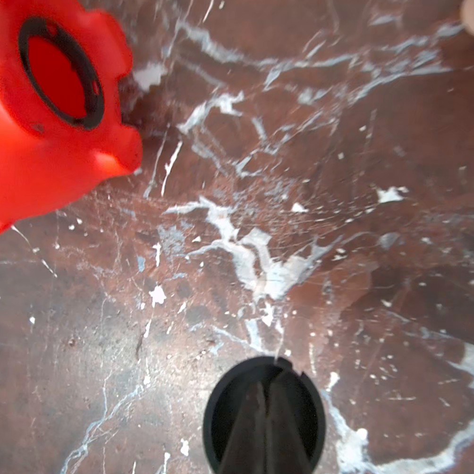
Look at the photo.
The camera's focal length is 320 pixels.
sideways and up-down gripper shift to the black plug at 220,414: 1.3 cm to the left; 0.4 cm down
